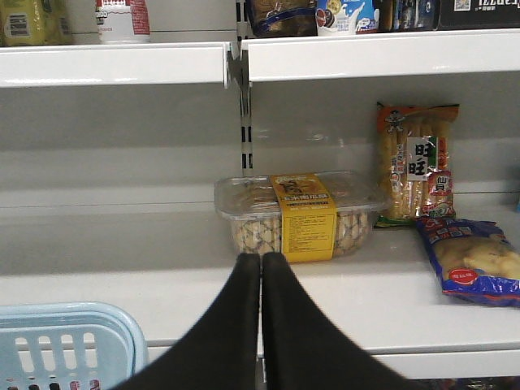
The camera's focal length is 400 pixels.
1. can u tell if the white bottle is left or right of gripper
left
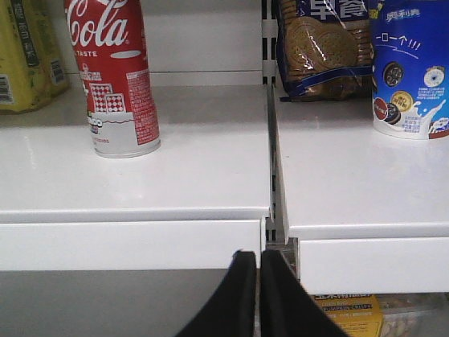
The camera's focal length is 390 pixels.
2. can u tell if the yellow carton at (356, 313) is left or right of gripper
right
